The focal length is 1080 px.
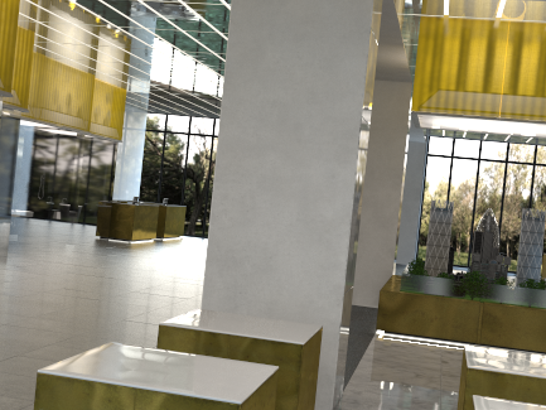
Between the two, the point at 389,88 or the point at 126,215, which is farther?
the point at 126,215

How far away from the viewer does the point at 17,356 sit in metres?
13.5

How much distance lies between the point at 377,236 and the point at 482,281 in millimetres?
5395

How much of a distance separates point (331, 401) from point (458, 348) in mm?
7958

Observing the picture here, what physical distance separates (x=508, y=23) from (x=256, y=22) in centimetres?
860

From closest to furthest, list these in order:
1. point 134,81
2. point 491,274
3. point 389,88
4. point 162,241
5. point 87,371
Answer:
1. point 87,371
2. point 491,274
3. point 389,88
4. point 134,81
5. point 162,241

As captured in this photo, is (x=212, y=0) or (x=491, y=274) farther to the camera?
(x=491, y=274)

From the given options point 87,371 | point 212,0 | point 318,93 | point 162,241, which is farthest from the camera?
point 162,241

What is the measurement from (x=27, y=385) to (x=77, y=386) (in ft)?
18.2

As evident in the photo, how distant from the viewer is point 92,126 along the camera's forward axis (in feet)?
124

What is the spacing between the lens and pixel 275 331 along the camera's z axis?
987cm

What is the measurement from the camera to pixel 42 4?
22.2 meters

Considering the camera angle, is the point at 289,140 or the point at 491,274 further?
the point at 491,274

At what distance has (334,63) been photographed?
12356 mm

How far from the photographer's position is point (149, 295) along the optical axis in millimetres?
22764

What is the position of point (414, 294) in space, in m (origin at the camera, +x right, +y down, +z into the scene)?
(2.54, 1.65, 20.39)

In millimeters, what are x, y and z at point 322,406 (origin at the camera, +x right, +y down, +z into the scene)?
(519, 2280, 12351)

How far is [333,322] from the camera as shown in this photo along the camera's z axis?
40.5 ft

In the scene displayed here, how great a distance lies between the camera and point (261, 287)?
40.9 ft

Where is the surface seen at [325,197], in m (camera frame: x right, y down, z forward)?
(0.57, -0.09, 12.36)

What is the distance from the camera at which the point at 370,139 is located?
26.0 metres

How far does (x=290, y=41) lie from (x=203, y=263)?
22.9m

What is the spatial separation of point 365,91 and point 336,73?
38 cm
